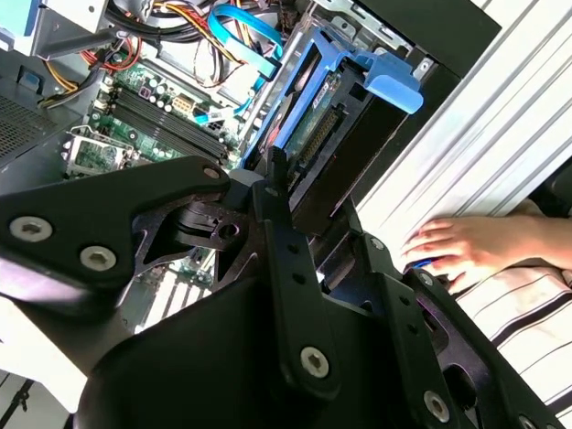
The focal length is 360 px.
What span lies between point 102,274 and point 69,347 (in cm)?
1.3

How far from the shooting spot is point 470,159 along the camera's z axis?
0.450 meters

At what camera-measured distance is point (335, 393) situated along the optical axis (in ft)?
0.203

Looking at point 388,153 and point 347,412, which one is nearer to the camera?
point 347,412

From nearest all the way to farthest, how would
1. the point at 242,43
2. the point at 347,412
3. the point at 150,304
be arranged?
the point at 347,412, the point at 242,43, the point at 150,304

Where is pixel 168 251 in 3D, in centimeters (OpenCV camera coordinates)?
(-3.4, 1.0, 10.3)

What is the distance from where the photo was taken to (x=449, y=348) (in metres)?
0.105

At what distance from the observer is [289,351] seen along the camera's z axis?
0.064 m

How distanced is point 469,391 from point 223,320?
72 millimetres

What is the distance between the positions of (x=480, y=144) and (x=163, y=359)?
1.549ft

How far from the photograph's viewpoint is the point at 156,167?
0.097 m

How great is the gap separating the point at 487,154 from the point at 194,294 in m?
0.426

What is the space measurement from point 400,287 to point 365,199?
39.1 cm

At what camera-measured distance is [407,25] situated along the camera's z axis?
0.217 metres

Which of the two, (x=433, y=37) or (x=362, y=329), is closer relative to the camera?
(x=362, y=329)

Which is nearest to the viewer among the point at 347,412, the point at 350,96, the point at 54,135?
the point at 347,412

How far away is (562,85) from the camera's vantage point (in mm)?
402

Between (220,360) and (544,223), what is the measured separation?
0.560 metres

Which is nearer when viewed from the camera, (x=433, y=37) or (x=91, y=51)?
(x=433, y=37)

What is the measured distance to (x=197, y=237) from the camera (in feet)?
0.352

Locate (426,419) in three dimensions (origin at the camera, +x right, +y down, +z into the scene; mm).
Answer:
(25, 37, 65)

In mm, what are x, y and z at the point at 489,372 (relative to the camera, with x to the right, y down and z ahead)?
(52, 40, 92)

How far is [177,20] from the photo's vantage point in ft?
1.092
